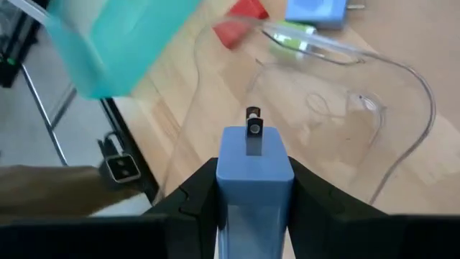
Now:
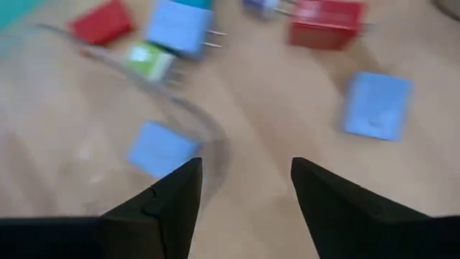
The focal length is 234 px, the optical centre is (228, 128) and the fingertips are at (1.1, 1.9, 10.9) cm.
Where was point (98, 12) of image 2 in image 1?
[239, 3]
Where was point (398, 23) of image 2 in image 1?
out of view
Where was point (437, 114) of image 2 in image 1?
out of view
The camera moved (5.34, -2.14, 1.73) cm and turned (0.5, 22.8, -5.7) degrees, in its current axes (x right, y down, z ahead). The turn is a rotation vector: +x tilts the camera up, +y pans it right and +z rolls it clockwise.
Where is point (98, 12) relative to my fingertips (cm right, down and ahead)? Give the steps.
Match in image 1: (239, 3)
Lens distortion: small
With the camera's turn undone = (239, 3) rotated by (-0.5, -22.8, 5.7) degrees = (156, -4)
Disparity in x = 156 - 98 = 58 px
Pixels from centre = 156 - 228 = -72 px
Depth = (focal length · move right - pixels from centre · move ahead) / disparity = (234 · 5.34 - (-72) · 1.73) / 58 = (1249.56 - (-124.56)) / 58 = 1374.12 / 58 = 23.7 cm
Right of the camera ≈ -13.3 cm
Down from the camera ≈ -11.8 cm
Offset = (right, down, depth) - fingertips = (-13.3, -11.8, 23.7) - (1.1, 1.9, 10.9) = (-14.4, -13.7, 12.8) cm
Between the fingers? no
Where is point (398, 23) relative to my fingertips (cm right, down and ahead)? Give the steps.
Match in image 1: out of view, so can't triangulate
Depth by eye ≈ 22.5 cm
Right of the camera ≈ 16.6 cm
Down from the camera ≈ -10.2 cm
Offset = (right, down, depth) - fingertips = (16.6, -10.2, 22.5) - (1.1, 1.9, 10.9) = (15.5, -12.1, 11.6) cm
Between the fingers? no
